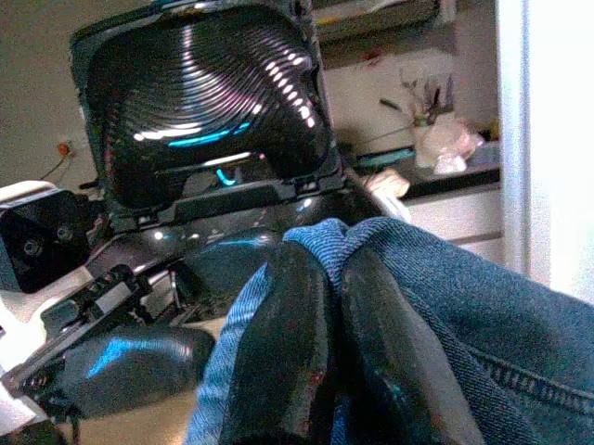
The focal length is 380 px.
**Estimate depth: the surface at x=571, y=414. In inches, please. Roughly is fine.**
roughly 4 in

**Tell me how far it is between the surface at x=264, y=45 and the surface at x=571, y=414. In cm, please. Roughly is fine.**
roughly 67 cm

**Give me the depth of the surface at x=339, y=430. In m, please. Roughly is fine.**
roughly 0.07 m

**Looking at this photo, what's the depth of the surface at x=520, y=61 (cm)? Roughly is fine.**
roughly 28 cm

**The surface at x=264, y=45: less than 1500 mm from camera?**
yes

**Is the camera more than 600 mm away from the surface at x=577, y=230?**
no

